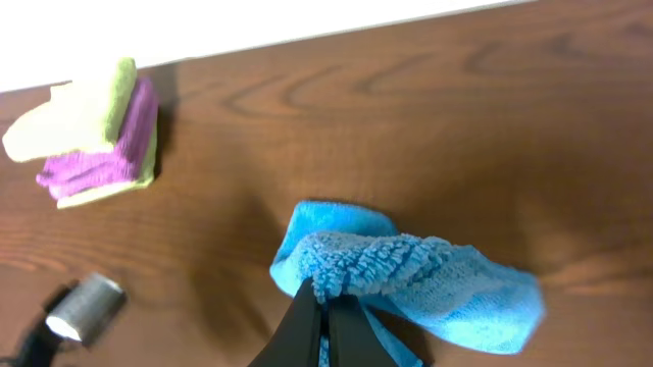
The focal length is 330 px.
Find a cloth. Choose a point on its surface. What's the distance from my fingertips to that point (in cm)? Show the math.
Where the fingertips would meet: pixel (322, 303), depth: about 9.5 cm
Cloth: pixel (78, 171), depth: about 43.2 cm
Ahead = object depth - fingertip depth = 43.2 - 9.5 = 33.7 cm
Right of the fingertips: about -32.3 cm
Down from the fingertips: about -4.8 cm
Distance = sqrt(ahead^2 + right^2 + down^2) = sqrt(33.7^2 + (-32.3)^2 + (-4.8)^2) = 46.9 cm
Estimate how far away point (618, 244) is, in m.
0.289
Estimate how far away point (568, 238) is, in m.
0.301
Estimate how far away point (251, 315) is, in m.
0.356
